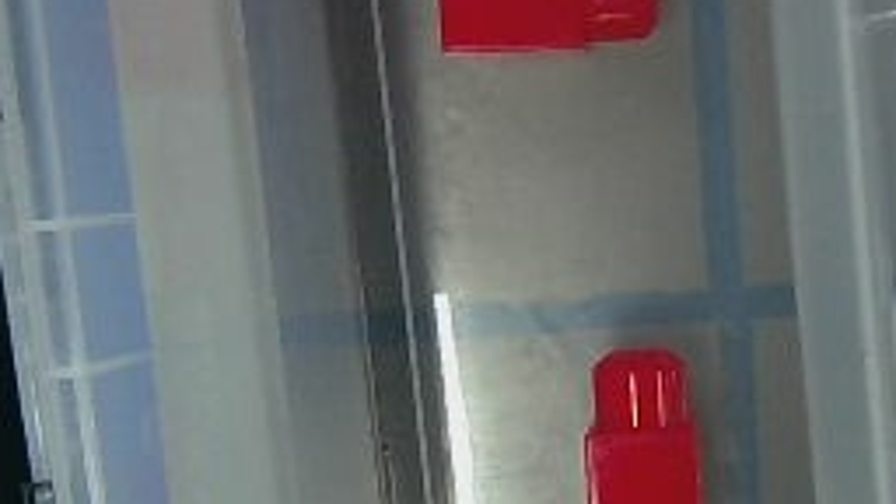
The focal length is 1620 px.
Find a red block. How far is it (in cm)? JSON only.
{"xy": [638, 456], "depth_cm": 43.4}
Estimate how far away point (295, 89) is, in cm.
42.5
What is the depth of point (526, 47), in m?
0.420
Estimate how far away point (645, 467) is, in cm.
43.5
